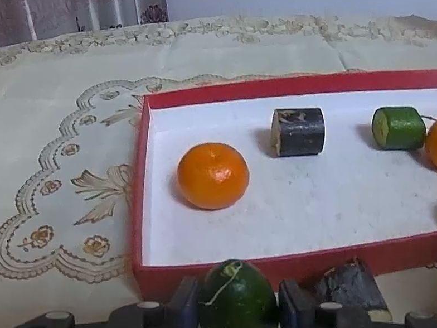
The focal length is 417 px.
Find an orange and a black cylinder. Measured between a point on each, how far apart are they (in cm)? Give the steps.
Orange: pixel (212, 175), depth ≈ 24.7 cm
Black cylinder: pixel (299, 131), depth ≈ 28.3 cm
Gap across the image ≈ 6.5 cm
Depth gap = 28.3 − 24.7 = 3.6 cm
Total distance = √(gap across the image² + depth gap²) = √(6.5² + 3.6²) = 7.4 cm
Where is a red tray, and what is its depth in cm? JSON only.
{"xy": [308, 264], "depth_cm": 19.6}
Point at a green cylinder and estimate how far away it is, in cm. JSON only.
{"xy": [398, 128], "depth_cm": 29.0}
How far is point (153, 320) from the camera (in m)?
0.098
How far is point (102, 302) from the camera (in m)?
0.210
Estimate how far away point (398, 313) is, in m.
0.198
